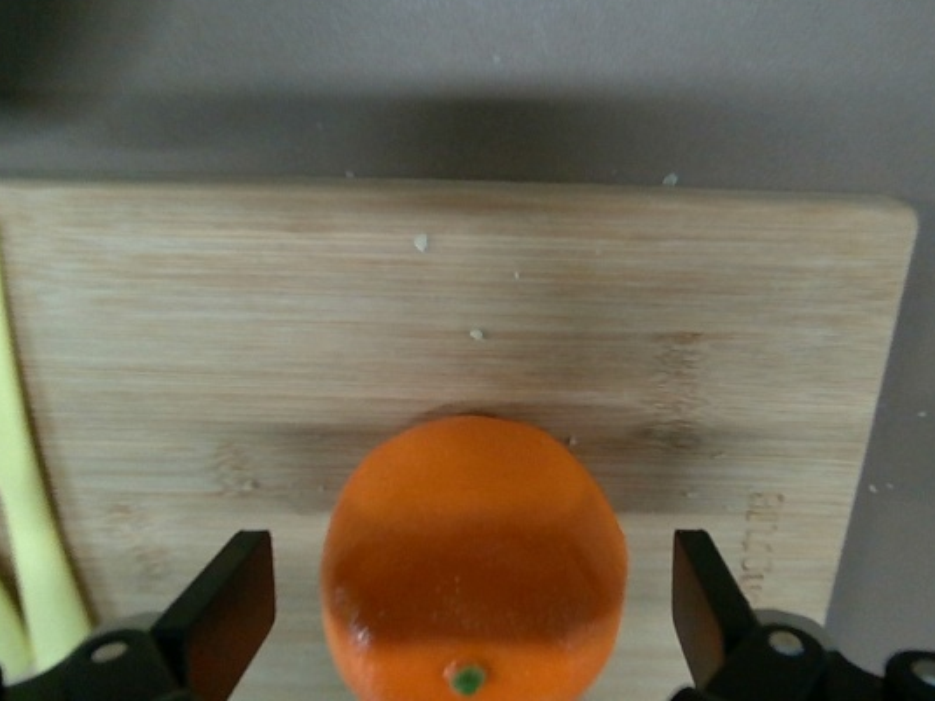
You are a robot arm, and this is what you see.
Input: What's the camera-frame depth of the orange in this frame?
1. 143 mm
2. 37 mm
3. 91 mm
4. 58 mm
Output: 1.
